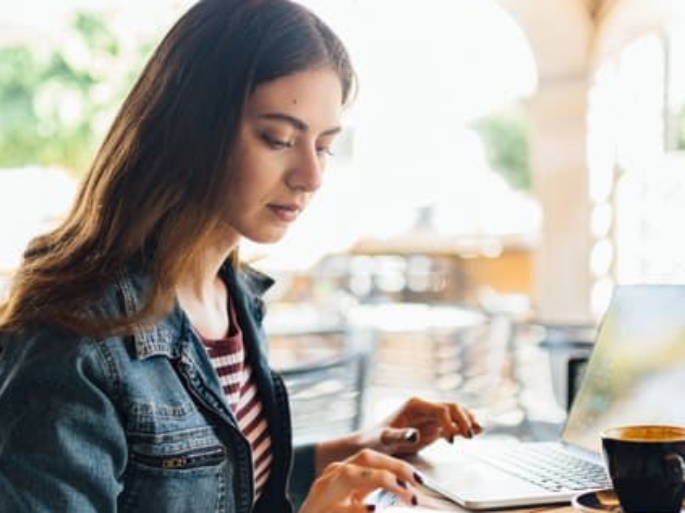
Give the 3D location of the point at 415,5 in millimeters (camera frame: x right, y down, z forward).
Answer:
(444, -1525, 6708)

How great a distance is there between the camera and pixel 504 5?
417 cm

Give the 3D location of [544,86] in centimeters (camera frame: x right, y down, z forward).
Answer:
(85, -72, 461)

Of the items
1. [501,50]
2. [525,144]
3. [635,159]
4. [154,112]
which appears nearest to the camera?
[154,112]

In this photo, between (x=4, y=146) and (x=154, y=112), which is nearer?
(x=154, y=112)

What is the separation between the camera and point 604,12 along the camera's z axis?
4196 millimetres

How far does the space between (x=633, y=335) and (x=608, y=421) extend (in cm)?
12

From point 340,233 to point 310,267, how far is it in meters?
0.36

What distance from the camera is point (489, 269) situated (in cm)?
979

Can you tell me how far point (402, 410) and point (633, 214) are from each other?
3.44 metres

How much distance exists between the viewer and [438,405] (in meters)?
1.48

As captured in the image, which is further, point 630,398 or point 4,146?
point 4,146

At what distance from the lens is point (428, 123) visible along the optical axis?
13732mm

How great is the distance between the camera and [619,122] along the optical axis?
15.2ft

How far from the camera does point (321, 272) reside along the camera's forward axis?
8.73m

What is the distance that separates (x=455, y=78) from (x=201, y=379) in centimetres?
1096

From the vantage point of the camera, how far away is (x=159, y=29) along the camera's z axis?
10019 mm

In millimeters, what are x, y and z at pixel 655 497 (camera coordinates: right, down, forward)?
(295, 228, 1028)

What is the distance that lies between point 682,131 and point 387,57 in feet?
16.6

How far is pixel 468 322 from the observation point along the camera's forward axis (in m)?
5.35

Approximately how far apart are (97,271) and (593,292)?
3.63m

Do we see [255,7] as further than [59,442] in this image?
Yes

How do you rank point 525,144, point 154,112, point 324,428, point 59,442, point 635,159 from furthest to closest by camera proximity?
1. point 525,144
2. point 635,159
3. point 324,428
4. point 154,112
5. point 59,442
